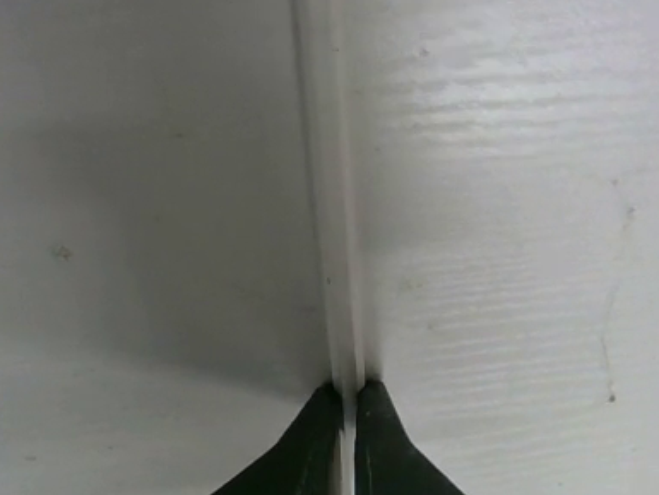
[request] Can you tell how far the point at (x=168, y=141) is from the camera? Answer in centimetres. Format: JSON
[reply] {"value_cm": 10.5}
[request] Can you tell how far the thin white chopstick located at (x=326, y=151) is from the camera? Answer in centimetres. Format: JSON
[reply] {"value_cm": 10.8}
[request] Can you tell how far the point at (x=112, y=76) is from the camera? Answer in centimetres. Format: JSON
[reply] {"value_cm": 9.8}
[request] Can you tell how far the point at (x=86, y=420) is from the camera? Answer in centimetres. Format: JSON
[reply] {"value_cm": 14.9}
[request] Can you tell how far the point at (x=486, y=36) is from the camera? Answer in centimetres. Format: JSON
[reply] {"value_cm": 9.7}
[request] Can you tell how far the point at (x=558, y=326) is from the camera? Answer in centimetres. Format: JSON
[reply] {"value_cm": 13.9}
